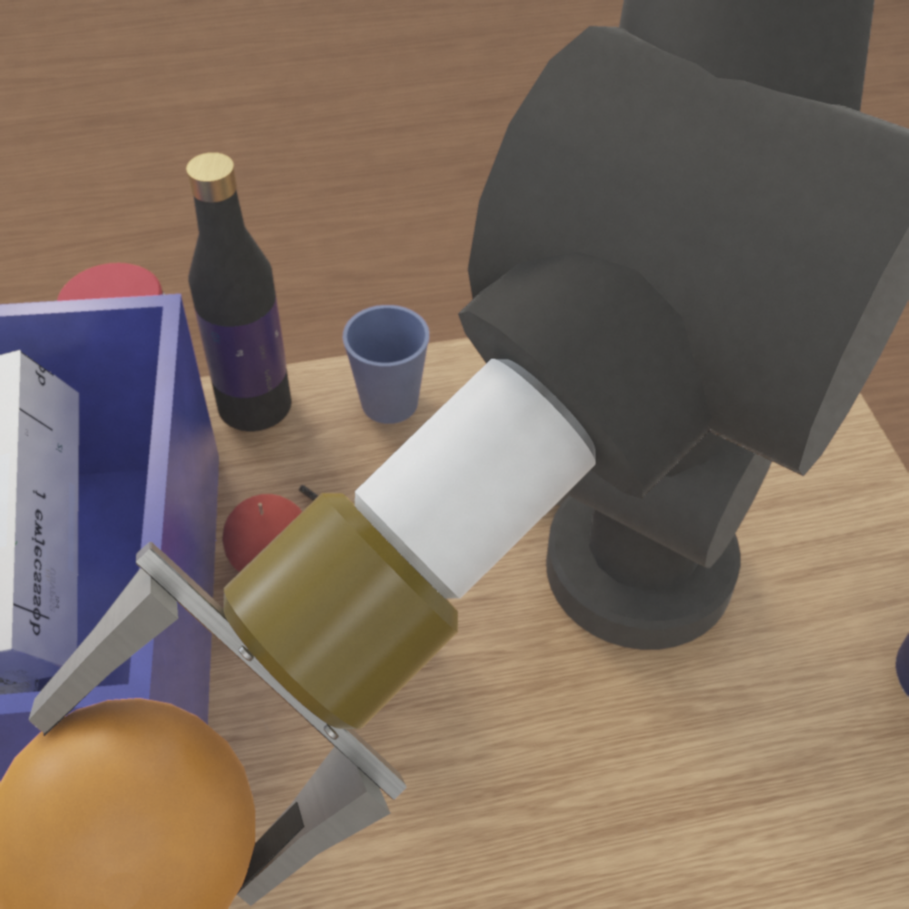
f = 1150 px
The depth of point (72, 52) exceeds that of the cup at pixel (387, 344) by 73.9 inches.
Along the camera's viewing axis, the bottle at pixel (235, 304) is 31.9 inches out.
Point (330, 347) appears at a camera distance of 85.0 inches.
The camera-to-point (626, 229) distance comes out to 12.4 inches.
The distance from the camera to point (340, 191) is 96.8 inches.
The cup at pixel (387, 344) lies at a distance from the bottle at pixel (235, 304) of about 5.9 inches.
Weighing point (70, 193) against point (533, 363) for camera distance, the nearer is point (533, 363).
